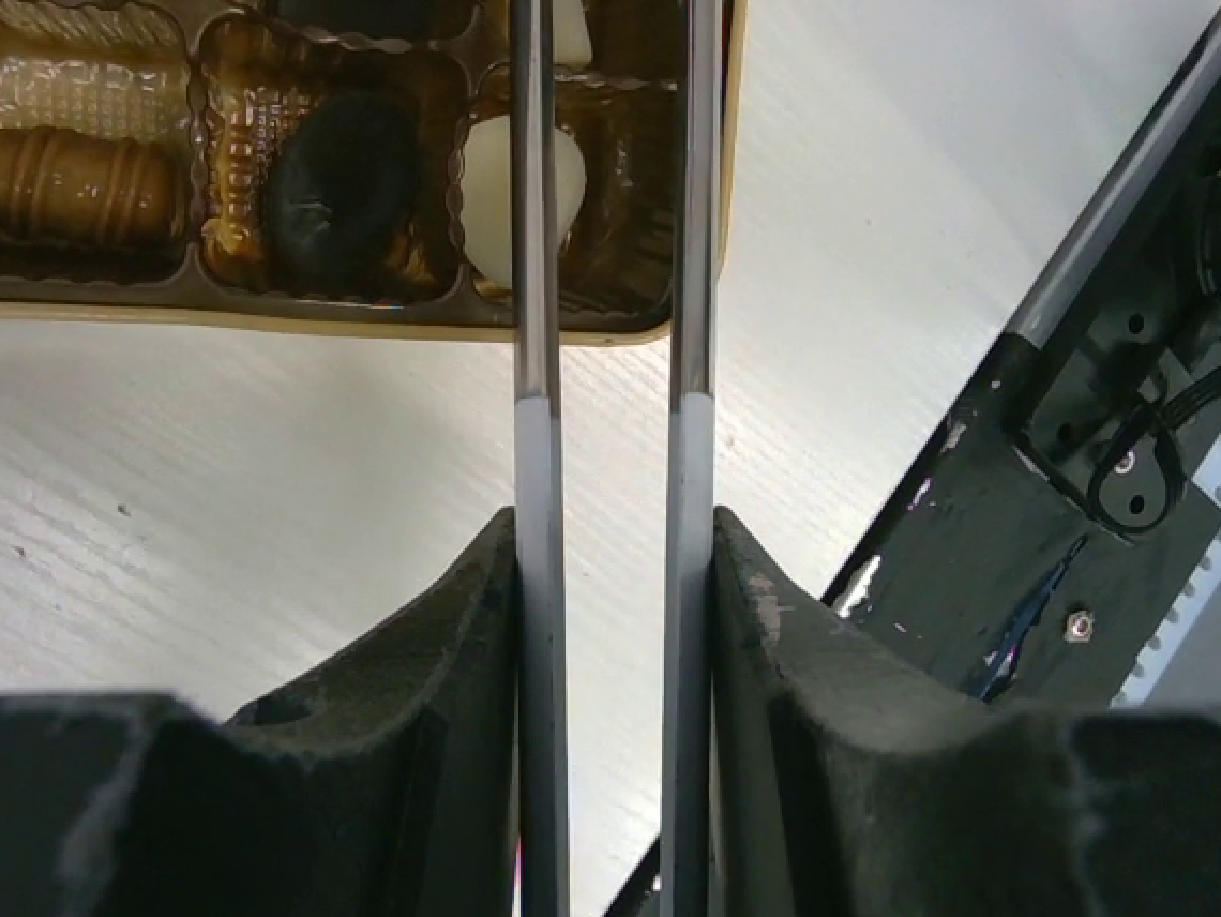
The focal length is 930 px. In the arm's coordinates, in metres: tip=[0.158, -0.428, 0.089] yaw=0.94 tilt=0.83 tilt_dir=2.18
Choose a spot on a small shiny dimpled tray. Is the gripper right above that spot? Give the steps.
Small shiny dimpled tray: pixel (112, 106)
Where the gripper would land: (510, 453)
Offset right in the picture ~ -0.077 m
Offset up in the picture ~ 0.071 m
Picture right, in the arm's axes = (cos(yaw), sin(yaw)) = (cos(0.94), sin(0.94)) = (0.590, 0.808)
Picture up, in the arm's axes = (-sin(yaw), cos(yaw)) = (-0.808, 0.590)
Move = offset right * picture right + offset up * picture up = -0.077 * (0.590, 0.808) + 0.071 * (-0.808, 0.590) = (-0.103, -0.020) m
Goal = tip + move = (0.158, -0.428) + (-0.103, -0.020) = (0.055, -0.448) m
Distance to move = sqrt((-0.103)**2 + (-0.020)**2) = 0.105 m
Lined up (within 0.02 m)? 0.105 >= 0.02, so no
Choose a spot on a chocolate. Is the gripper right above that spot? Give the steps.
Chocolate: pixel (339, 187)
Where the gripper would land: (510, 453)
Offset right in the picture ~ -0.039 m
Offset up in the picture ~ 0.057 m
Picture right, in the arm's axes = (cos(yaw), sin(yaw)) = (cos(0.94), sin(0.94)) = (0.590, 0.808)
Picture up, in the arm's axes = (-sin(yaw), cos(yaw)) = (-0.808, 0.590)
Move = offset right * picture right + offset up * picture up = -0.039 * (0.590, 0.808) + 0.057 * (-0.808, 0.590) = (-0.069, 0.002) m
Goal = tip + move = (0.158, -0.428) + (-0.069, 0.002) = (0.089, -0.426) m
Distance to move = sqrt((-0.069)**2 + 0.002**2) = 0.069 m
Lined up (within 0.02 m)? 0.069 >= 0.02, so no
